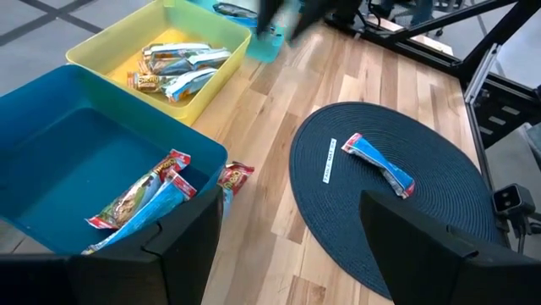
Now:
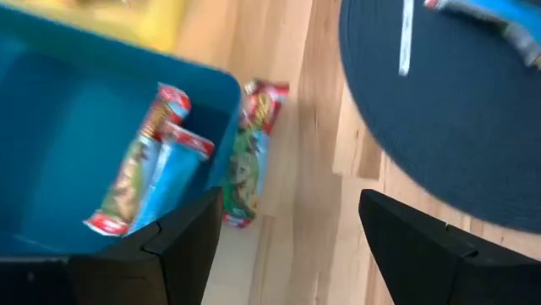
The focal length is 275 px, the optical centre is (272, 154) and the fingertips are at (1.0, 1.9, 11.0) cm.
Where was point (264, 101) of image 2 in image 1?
[236, 172]
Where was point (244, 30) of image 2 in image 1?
[232, 137]
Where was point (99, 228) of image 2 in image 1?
[95, 225]
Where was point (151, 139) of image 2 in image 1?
[157, 175]
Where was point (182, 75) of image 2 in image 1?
[193, 143]
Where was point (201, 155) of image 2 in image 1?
[185, 196]
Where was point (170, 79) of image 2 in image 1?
[184, 144]
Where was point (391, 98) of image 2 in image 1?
[316, 195]
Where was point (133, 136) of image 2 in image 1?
[145, 172]
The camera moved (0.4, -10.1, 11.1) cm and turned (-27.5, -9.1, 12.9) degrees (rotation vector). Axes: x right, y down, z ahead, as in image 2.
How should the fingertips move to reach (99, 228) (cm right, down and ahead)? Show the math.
In image 1: (95, 225)
Lens distortion: small
With the camera's turn undone = (95, 225) rotated by (27.5, 9.1, -12.9) degrees = (160, 120)
Shift in y = 120 − 228 = -108 px
Pixels from centre = 120 − 154 = -34 px
Depth = (focal length × move down − pixels from centre × move ahead) / shift = (275 × (-10.1) − (-34) × 11.1) / (-108) = (-2777.5 − (-377.4)) / (-108) = -2400.1 / (-108) = 22.2 cm
Right of the camera = (x − centre x) × depth / focal length = (99 − 272) × 22.2 / 275 = -14.0 cm
Down from the camera = (y − centre y) × depth / focal length = (228 − 154) × 22.2 / 275 = 6.0 cm
From the fingertips = (right, down, depth) − fingertips = (-14.0, 6.0, 22.2) − (1.0, 1.9, 11.0) = (-15.0, 4.1, 11.2) cm
If I closed now, would that point be between the fingertips? no
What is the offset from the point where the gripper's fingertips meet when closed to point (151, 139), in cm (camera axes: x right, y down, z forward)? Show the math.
In image 1: (157, 175)
Lens distortion: small
With the camera's turn undone = (157, 175) rotated by (27.5, 9.1, -12.9) degrees = (193, 62)
Shift in y = 62 − 139 = -77 px
Pixels from centre = 62 − 154 = -92 px
Depth = (focal length × move down − pixels from centre × move ahead) / shift = (275 × (-10.1) − (-92) × 11.1) / (-77) = (-2777.5 − (-1021.2)) / (-77) = -1756.3 / (-77) = 22.8 cm
Right of the camera = (x − centre x) × depth / focal length = (151 − 272) × 22.8 / 275 = -10.0 cm
Down from the camera = (y − centre y) × depth / focal length = (139 − 154) × 22.8 / 275 = -1.2 cm
From the fingertips = (right, down, depth) − fingertips = (-10.0, -1.2, 22.8) − (1.0, 1.9, 11.0) = (-11.0, -3.1, 11.8) cm
If I closed now, would that point be between the fingertips? no
